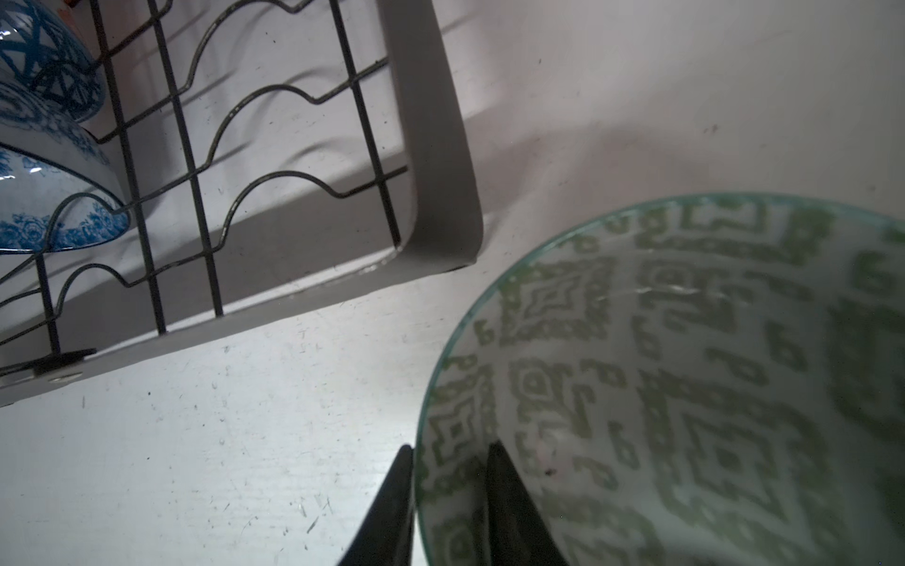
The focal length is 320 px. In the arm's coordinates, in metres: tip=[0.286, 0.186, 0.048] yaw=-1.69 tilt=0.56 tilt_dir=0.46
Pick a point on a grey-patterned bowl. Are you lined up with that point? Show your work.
Grey-patterned bowl: pixel (677, 362)
Going straight down, the gripper lands at: (447, 460)
Offset right in the picture: about 0.066 m
Offset up in the picture: about 0.026 m
Picture right, in the arm's axes = (cos(yaw), sin(yaw)) = (cos(-1.69), sin(-1.69)) = (-0.119, -0.993)
Picture up, in the arm's axes = (-sin(yaw), cos(yaw)) = (0.993, -0.119)
Move = offset right * picture right + offset up * picture up = 0.066 * (-0.119, -0.993) + 0.026 * (0.993, -0.119) = (0.018, -0.069) m
Goal = tip + move = (0.286, 0.186) + (0.018, -0.069) = (0.304, 0.117) m
Distance to move = sqrt(0.018^2 + (-0.069)^2) = 0.071 m
Lined up (within 0.02 m)? 0.071 >= 0.02, so no
